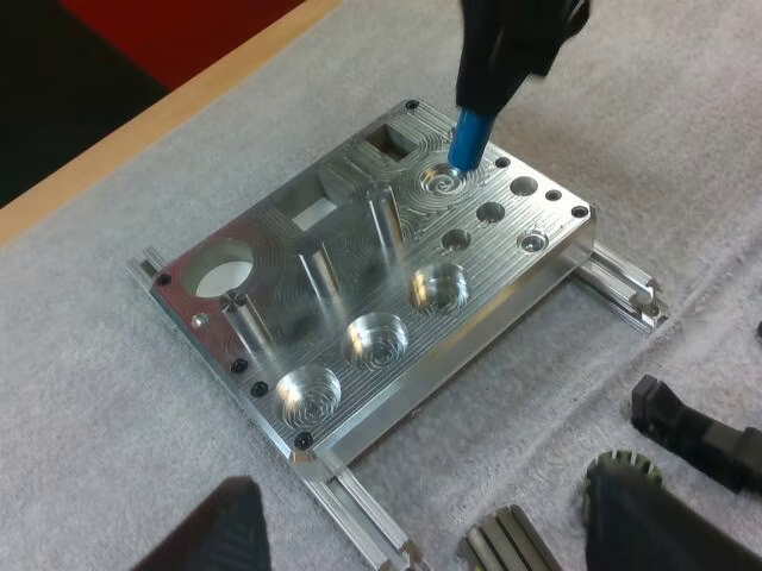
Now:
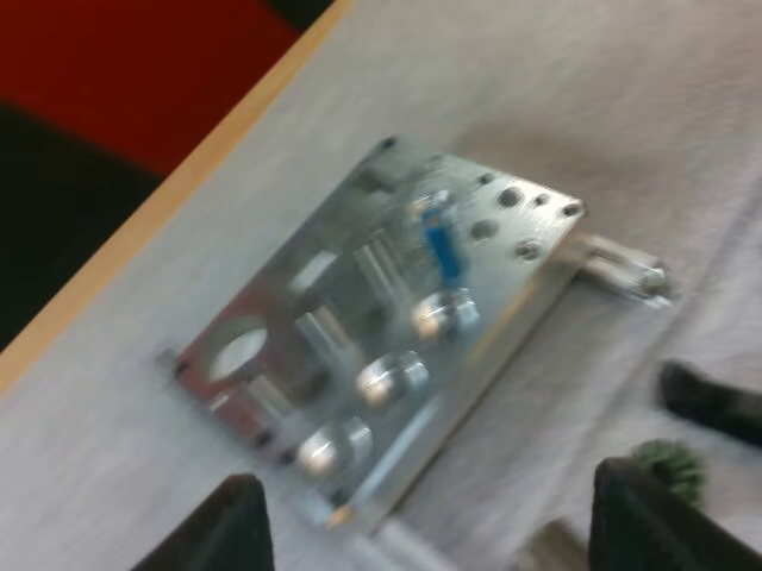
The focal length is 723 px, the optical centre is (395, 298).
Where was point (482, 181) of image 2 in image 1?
[498, 164]
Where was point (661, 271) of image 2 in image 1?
[651, 291]
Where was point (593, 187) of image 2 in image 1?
[603, 194]
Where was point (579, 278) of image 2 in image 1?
[573, 280]
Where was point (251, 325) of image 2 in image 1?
[241, 254]
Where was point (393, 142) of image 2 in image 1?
[415, 105]
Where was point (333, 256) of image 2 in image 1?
[338, 204]
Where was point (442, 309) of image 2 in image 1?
[434, 281]
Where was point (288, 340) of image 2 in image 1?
[277, 278]
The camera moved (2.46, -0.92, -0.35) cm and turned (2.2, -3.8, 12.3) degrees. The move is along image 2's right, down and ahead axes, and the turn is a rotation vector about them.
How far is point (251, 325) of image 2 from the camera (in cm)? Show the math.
Match in image 1: (241, 254)
Lens distortion: small
With the camera's turn undone = (241, 254) rotated by (-2.2, 3.8, -12.3) degrees = (287, 310)
Disparity in x = 287 - 251 = 36 px
Pixels from centre = 287 - 395 = -108 px
Depth = (focal length * move right - pixels from centre * move ahead) / disparity = (723 * 2.46 - (-108) * (-0.35)) / 36 = (1778.58 - 37.8) / 36 = 1740.78 / 36 = 48.4 cm
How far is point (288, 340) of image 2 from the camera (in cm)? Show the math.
Match in image 1: (277, 278)
Lens distortion: small
With the camera's turn undone = (277, 278) rotated by (-2.2, 3.8, -12.3) degrees = (327, 326)
Disparity in x = 327 - 288 = 39 px
Pixels from centre = 327 - 395 = -68 px
Depth = (focal length * move right - pixels from centre * move ahead) / disparity = (723 * 2.46 - (-68) * (-0.35)) / 39 = (1778.58 - 23.8) / 39 = 1754.78 / 39 = 45.0 cm
